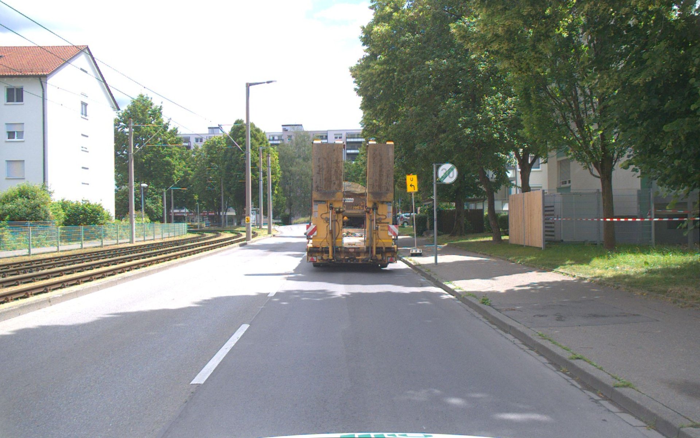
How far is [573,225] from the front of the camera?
802 inches

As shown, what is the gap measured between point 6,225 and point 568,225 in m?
24.3

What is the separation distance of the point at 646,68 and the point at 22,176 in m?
47.1

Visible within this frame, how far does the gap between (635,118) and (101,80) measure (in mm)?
54363

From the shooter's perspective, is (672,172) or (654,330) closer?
(654,330)

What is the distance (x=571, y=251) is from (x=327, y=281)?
780 cm

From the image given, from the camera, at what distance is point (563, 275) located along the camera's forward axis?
13567 mm

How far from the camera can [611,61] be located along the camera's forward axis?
1072 cm

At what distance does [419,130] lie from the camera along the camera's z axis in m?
24.6

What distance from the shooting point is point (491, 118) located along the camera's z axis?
22.8m

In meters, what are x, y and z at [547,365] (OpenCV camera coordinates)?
(2.02, 1.50, 6.21)

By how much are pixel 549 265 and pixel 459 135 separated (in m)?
8.95

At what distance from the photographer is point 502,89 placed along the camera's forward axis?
2419cm

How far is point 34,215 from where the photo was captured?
3198 centimetres

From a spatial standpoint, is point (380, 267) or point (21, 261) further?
point (21, 261)

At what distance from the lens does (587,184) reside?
25623 millimetres

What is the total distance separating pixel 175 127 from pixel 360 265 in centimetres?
5483

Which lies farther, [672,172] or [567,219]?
[567,219]

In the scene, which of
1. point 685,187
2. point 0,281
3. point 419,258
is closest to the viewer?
point 685,187

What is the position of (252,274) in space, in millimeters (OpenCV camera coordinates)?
(-2804, 1529, 15931)

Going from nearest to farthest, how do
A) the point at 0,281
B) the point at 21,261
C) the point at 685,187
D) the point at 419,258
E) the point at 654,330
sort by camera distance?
the point at 654,330, the point at 685,187, the point at 0,281, the point at 419,258, the point at 21,261

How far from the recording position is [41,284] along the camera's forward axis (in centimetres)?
1504

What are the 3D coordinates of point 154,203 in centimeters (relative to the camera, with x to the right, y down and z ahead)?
(-2543, -150, 7443)
